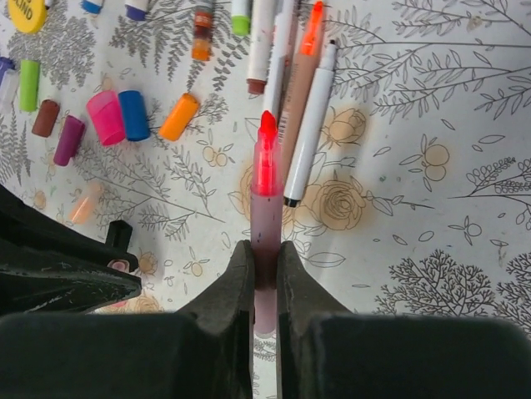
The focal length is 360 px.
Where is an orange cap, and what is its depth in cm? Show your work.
Pixel: (182, 113)
Edges: (165, 139), (193, 96)
Apparent size = sqrt((193 - 165)^2 + (139 - 96)^2) = 51 px
Actual size ≈ 3.2 cm
Distance = focal length * actual size / apparent size = 360 * 3.2 / 51 = 22.6 cm
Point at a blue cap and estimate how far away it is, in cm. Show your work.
Pixel: (131, 99)
Edges: (129, 90), (139, 140)
Apparent size = sqrt((139 - 129)^2 + (140 - 90)^2) = 51 px
Actual size ≈ 3.4 cm
Distance = focal length * actual size / apparent size = 360 * 3.4 / 51 = 24.0 cm
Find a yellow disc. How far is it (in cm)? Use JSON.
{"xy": [22, 21], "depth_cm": 29.4}
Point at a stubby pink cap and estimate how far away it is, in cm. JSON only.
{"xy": [72, 133], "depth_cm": 27.4}
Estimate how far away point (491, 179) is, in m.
0.153
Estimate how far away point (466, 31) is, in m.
0.151
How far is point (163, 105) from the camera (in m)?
0.238
